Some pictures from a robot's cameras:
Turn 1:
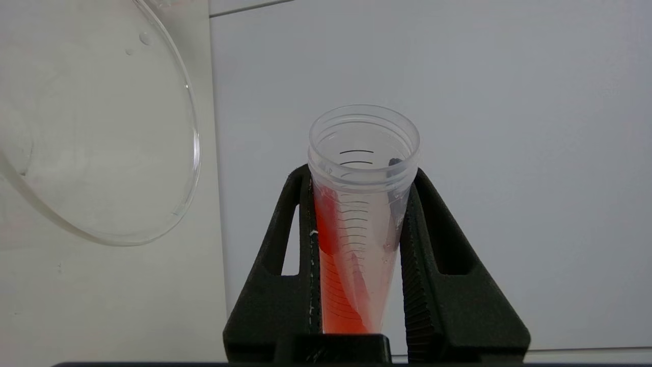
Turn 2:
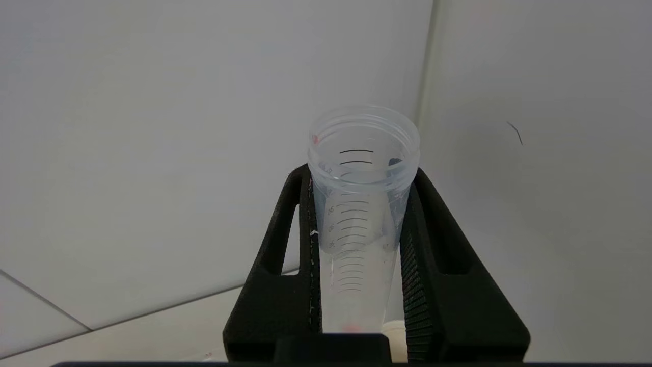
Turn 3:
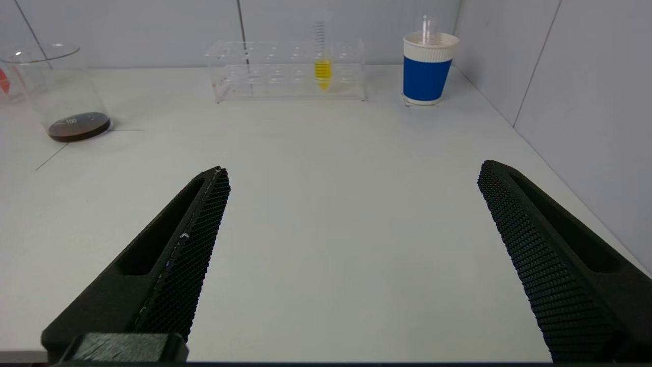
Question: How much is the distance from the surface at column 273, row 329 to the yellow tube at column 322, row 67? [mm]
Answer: 393

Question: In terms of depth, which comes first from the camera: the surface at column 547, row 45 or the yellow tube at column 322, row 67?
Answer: surface at column 547, row 45

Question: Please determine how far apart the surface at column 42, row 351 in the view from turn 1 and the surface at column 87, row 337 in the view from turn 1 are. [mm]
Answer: 26

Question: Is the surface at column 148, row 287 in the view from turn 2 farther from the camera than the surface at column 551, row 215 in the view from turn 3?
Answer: yep

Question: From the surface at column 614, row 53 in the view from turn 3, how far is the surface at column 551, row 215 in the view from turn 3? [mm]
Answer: 292

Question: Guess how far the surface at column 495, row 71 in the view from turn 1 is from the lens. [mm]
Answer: 337

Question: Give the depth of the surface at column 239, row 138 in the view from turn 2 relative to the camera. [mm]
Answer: 278

